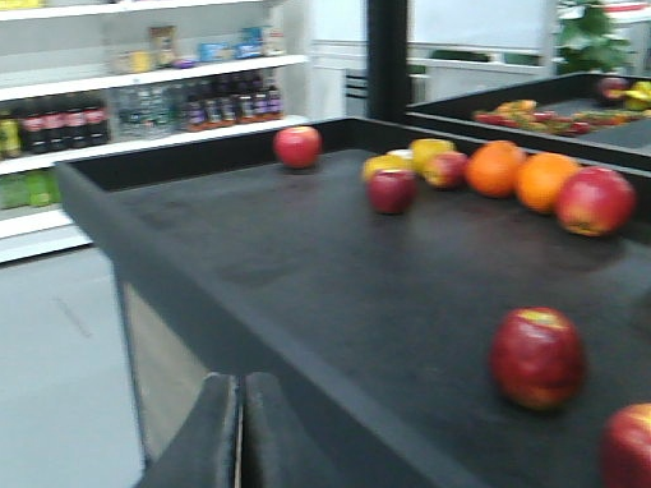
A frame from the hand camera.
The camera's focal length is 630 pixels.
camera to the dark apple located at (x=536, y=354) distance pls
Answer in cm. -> 52.6 centimetres
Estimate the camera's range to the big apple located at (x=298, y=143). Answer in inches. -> 52.2 inches
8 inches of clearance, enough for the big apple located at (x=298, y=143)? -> yes
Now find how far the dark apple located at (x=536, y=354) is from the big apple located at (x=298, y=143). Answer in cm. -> 87.3 centimetres
